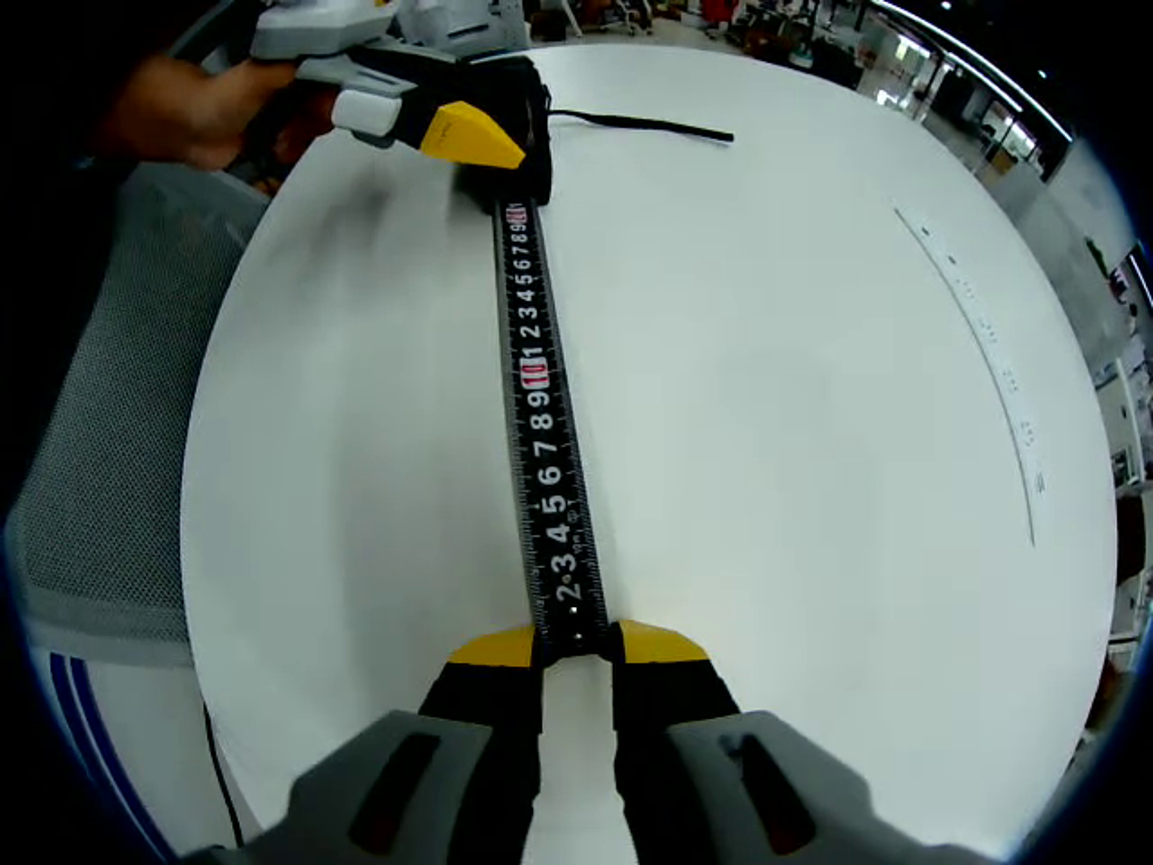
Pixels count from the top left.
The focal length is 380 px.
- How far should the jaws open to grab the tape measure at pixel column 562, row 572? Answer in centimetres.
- 2.2 cm.
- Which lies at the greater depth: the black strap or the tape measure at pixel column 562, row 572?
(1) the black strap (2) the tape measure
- (1) the black strap
